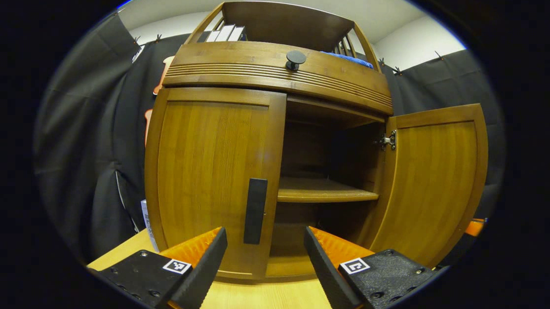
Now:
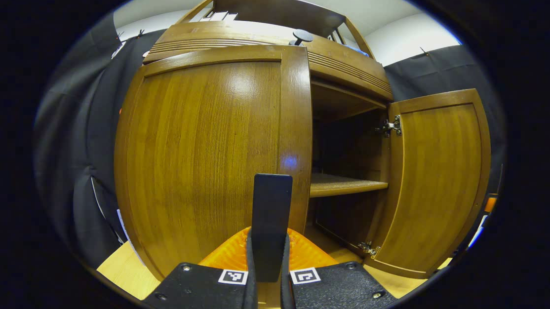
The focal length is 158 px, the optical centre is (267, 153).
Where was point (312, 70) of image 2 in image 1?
[305, 91]
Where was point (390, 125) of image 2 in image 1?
[386, 139]
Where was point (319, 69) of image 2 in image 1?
[312, 90]
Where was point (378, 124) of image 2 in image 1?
[377, 137]
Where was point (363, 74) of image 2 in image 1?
[360, 90]
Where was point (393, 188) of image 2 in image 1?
[383, 200]
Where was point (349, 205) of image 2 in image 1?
[346, 211]
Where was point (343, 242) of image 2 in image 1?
hidden
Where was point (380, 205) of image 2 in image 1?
[370, 215]
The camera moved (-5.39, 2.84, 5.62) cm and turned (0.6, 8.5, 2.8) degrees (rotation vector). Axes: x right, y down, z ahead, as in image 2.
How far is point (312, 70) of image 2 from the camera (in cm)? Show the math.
In image 1: (305, 91)
Lens distortion: too large to triangulate
Estimated depth ~ 23.6 cm
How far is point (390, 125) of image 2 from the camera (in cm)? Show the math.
In image 1: (386, 139)
Lens distortion: too large to triangulate
Estimated depth ~ 28.2 cm
